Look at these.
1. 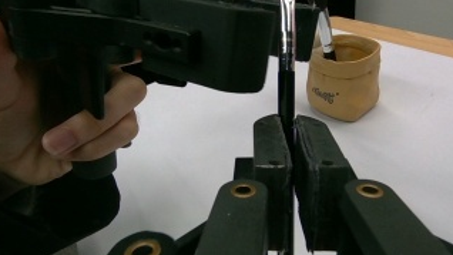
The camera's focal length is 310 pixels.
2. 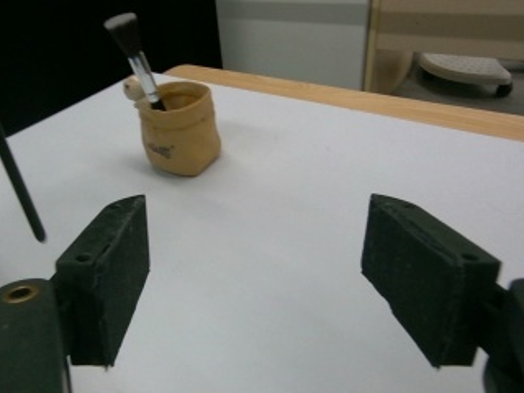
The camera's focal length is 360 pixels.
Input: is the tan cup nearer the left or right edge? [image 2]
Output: left
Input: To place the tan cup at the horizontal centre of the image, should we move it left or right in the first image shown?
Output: left
